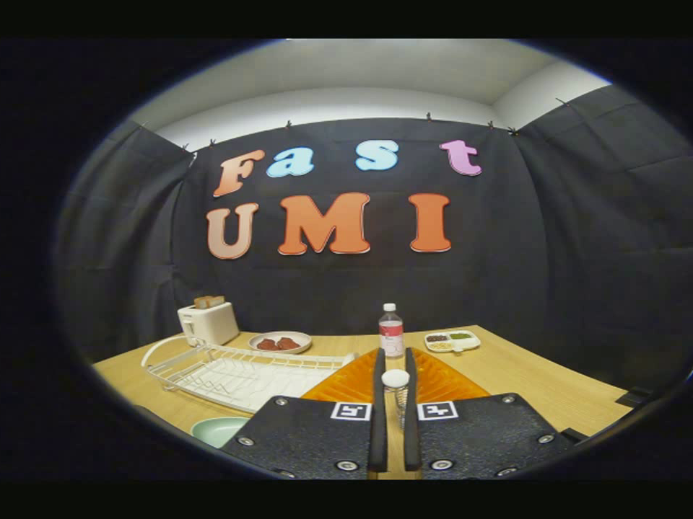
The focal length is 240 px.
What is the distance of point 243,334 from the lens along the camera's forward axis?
84.4 centimetres

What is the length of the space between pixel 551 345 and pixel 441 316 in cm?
53.5

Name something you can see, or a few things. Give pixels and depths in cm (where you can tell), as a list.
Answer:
- orange ribbed basket (345, 386)
- pale green plate (218, 429)
- clear bottle (390, 331)
- white toaster (209, 321): 64.0 cm
- dish (281, 342): 73.5 cm
- rack (238, 373): 47.8 cm

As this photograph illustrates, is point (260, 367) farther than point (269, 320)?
No

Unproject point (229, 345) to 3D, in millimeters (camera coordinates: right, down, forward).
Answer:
(-410, 322, 685)

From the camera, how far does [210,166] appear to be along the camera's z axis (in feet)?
3.310

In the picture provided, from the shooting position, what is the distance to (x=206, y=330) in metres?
0.618

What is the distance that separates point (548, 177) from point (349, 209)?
34.83 inches

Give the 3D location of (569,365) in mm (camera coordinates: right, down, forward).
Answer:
(855, 485, 512)

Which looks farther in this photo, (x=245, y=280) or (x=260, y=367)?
(x=245, y=280)

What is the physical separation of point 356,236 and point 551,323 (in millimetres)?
914

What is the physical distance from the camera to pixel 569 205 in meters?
0.590

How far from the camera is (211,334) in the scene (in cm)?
62.9

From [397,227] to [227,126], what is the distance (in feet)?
4.203

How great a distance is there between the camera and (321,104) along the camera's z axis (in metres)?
1.045

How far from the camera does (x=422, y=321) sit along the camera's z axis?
0.830m

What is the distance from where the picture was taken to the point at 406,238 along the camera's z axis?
2.824 feet
